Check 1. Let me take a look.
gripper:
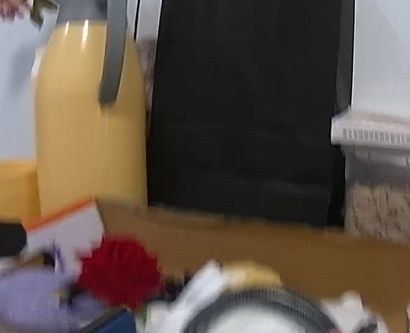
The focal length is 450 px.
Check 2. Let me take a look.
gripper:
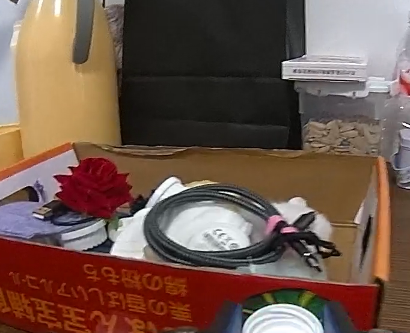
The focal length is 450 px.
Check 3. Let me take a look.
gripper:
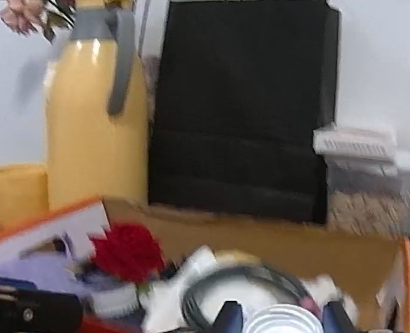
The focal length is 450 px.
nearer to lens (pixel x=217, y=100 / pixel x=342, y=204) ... Pixel x=342, y=204.
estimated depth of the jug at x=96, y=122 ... 21.6 inches.
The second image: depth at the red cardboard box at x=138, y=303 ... 8.6 inches.
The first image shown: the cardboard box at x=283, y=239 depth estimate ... 14.5 inches.
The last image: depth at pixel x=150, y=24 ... 31.0 inches.
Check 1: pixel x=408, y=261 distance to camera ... 12.8 inches.
